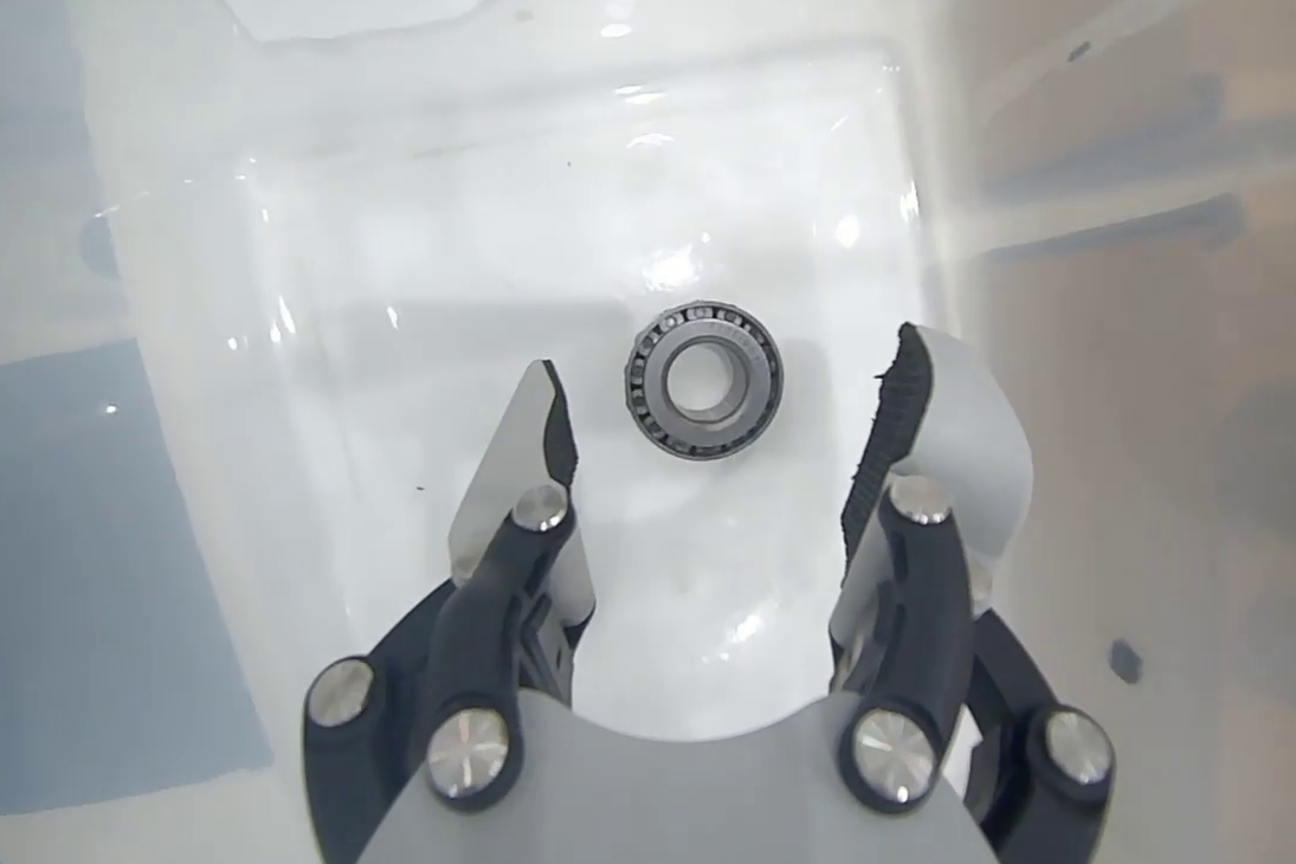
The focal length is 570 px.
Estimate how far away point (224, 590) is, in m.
0.14
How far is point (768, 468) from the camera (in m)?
0.15
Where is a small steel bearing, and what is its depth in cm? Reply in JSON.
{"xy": [722, 429], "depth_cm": 14.3}
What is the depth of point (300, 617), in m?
0.14
